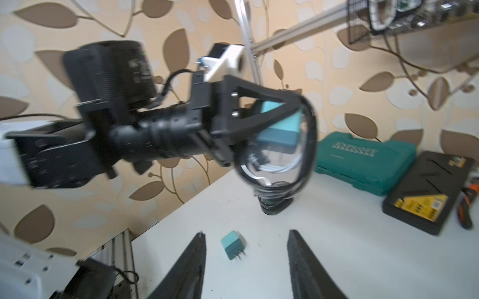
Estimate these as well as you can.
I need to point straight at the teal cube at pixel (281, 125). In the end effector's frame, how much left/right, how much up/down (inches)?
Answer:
Shift 1.4 inches to the right and 1.2 inches up.
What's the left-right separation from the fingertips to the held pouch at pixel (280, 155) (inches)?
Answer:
That's 1.4 inches to the right.
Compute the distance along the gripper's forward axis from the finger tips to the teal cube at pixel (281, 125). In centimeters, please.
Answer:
It's 9.5 centimeters.
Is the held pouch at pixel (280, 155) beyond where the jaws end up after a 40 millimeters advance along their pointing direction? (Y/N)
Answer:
Y.
